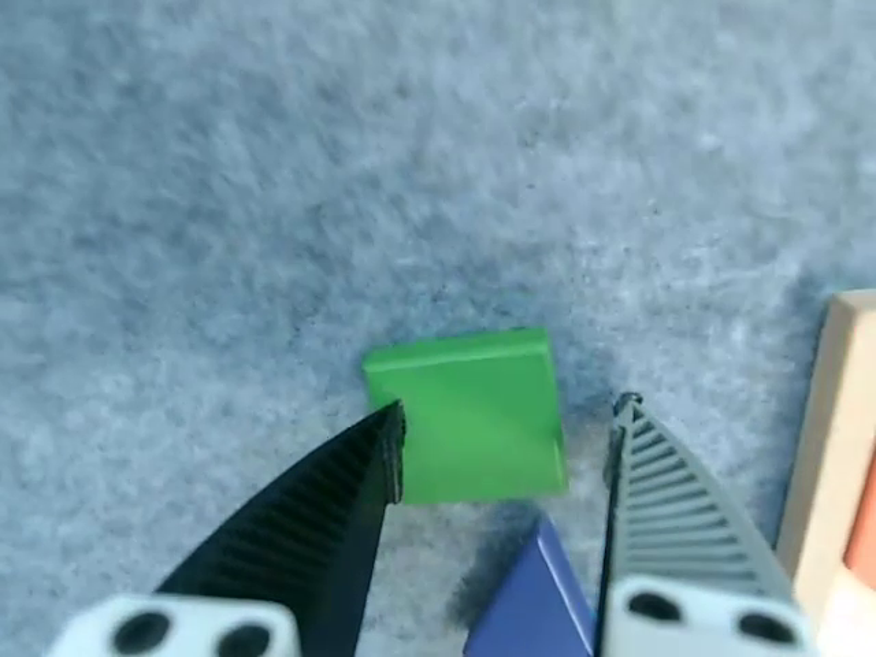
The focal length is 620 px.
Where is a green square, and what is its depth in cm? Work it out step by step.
Location: (474, 416)
Endpoints: (407, 427), (558, 408)
Span in the image = sqrt((558 - 407)^2 + (427 - 408)^2) = 152 px
Actual span ≈ 2.8 cm
Distance from the camera = focal length * actual span / span in the image = 620 * 2.8 / 152 = 11.4 cm
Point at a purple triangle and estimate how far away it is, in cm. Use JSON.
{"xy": [538, 613], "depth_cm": 13.5}
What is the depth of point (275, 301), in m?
0.110
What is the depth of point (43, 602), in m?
0.150
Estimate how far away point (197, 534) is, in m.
0.138
